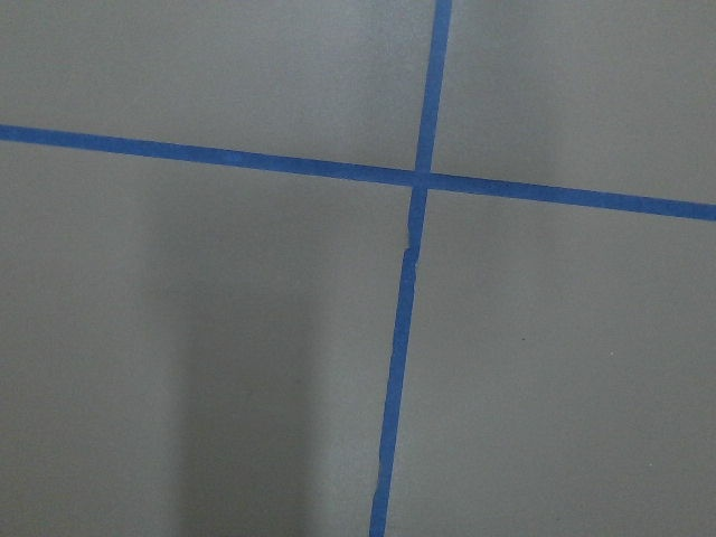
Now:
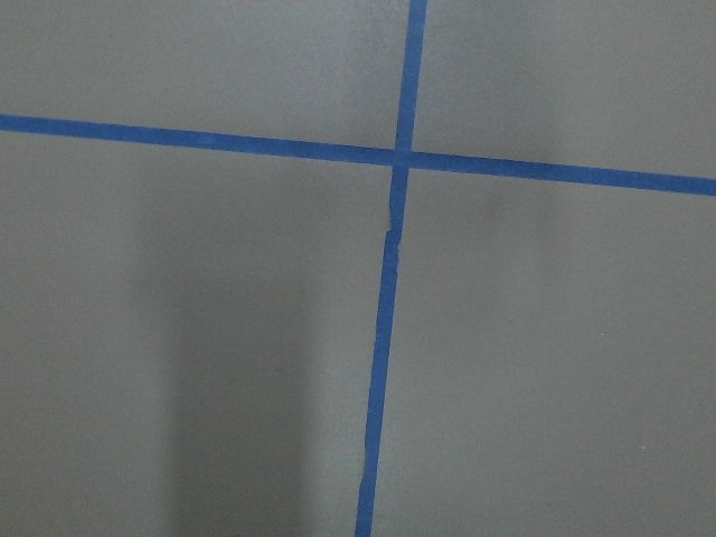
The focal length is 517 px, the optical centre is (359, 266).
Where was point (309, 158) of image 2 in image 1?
[331, 177]
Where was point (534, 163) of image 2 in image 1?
[547, 187]
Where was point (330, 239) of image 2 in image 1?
[350, 256]
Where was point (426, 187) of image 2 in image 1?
[444, 207]
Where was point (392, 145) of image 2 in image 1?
[412, 167]
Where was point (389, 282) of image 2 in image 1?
[406, 298]
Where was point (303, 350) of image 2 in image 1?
[321, 363]
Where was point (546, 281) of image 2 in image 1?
[557, 300]
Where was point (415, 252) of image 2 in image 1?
[432, 269]
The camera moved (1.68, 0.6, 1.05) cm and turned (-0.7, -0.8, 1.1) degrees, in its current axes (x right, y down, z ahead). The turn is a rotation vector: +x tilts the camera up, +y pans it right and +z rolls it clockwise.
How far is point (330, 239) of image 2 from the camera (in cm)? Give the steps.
In image 1: (350, 256)
Lens distortion: small
Corrected for the turn = (350, 256) rotated by (0.7, 0.8, -1.1) degrees = (357, 250)
Disparity in x = 357 - 330 = 27 px
Pixels from centre = 357 - 359 = -2 px
Depth = (focal length * move right - pixels from centre * move ahead) / disparity = (517 * 1.68 - (-2) * 1.05) / 27 = (868.56 - (-2.1)) / 27 = 870.66 / 27 = 32.2 cm
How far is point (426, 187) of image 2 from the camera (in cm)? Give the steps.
In image 1: (444, 207)
Lens distortion: small
Corrected for the turn = (444, 207) rotated by (0.7, 0.8, -1.1) degrees = (450, 199)
Disparity in x = 450 - 426 = 24 px
Pixels from centre = 450 - 359 = 91 px
Depth = (focal length * move right - pixels from centre * move ahead) / disparity = (517 * 1.68 - 91 * 1.05) / 24 = (868.56 - 95.55) / 24 = 773.01 / 24 = 32.2 cm
